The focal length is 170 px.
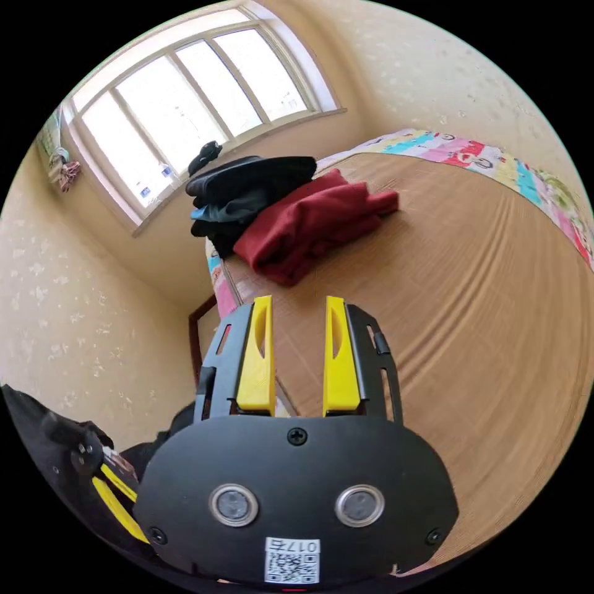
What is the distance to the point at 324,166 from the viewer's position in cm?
56.5

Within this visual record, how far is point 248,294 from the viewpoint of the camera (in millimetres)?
294

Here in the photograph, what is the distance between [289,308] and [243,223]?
0.230 m

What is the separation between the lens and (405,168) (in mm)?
357

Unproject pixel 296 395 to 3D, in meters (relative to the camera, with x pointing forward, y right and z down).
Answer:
(0.171, -0.001, 0.096)

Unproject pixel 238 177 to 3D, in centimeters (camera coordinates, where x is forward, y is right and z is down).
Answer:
(27.0, -11.2, -24.5)

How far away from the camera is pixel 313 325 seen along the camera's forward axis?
0.212 meters

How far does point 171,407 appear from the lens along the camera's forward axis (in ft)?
2.195

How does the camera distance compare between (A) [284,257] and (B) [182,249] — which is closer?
(A) [284,257]

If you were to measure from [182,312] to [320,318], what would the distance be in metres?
1.419

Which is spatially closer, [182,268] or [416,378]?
[416,378]

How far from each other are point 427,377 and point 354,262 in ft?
0.586

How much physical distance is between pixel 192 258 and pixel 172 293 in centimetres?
33.6

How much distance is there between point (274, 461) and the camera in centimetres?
3.8

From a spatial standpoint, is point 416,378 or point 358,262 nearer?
point 416,378

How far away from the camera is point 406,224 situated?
0.243 metres

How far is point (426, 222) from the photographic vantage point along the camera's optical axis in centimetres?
22.9

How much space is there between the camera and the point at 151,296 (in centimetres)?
96.9

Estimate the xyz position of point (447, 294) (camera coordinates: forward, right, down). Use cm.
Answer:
(16.1, 17.8, -1.3)

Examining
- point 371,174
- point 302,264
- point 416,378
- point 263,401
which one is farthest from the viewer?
point 371,174

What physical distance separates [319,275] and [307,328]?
0.285 ft

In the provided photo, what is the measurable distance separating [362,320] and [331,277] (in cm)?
15.7

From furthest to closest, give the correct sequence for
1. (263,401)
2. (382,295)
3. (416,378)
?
(382,295)
(416,378)
(263,401)
